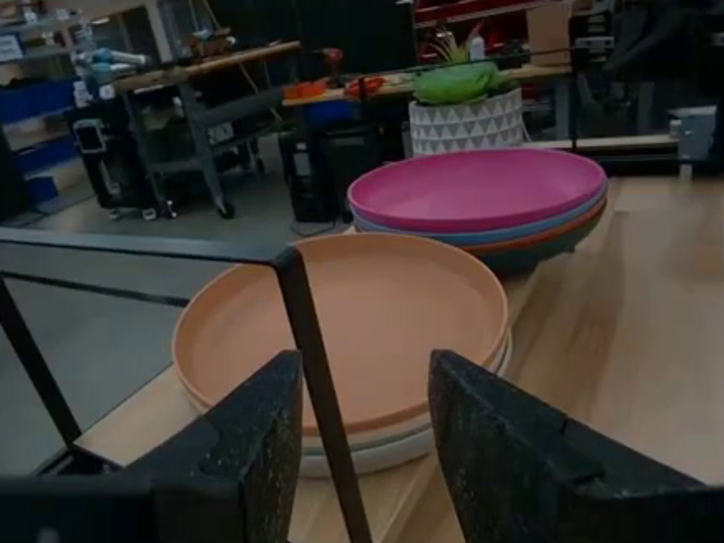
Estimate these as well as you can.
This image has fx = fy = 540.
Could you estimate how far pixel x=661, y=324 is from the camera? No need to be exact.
It's 399 millimeters away.
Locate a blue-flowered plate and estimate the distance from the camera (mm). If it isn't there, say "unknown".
unknown
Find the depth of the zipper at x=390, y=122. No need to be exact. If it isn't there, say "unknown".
unknown
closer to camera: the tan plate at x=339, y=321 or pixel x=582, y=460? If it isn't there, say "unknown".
The closer one is pixel x=582, y=460.
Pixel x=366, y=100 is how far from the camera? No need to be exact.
3058 millimeters from the camera.
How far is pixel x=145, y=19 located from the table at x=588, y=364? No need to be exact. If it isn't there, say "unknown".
I'd say 5198 millimeters.
